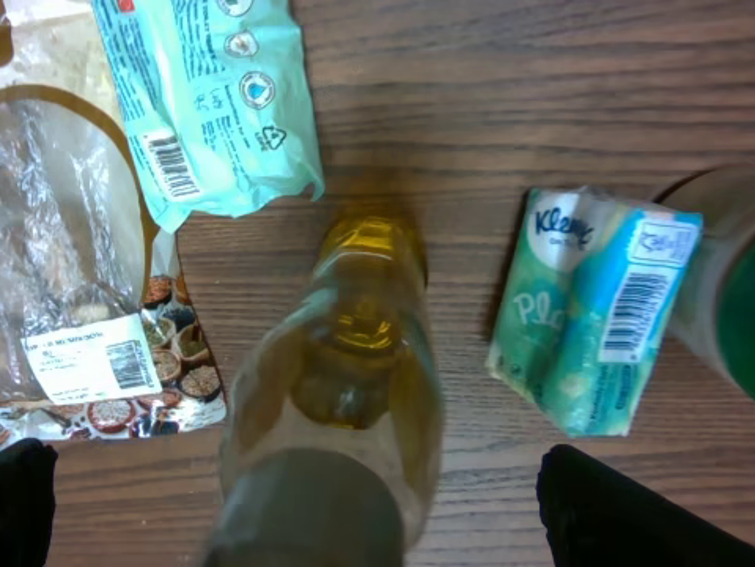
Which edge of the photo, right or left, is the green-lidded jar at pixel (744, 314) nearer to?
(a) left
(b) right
(b) right
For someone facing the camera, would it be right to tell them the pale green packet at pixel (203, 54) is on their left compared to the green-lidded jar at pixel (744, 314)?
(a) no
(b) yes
(a) no
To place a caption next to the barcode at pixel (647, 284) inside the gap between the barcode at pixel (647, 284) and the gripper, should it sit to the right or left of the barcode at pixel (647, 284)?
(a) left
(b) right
(a) left
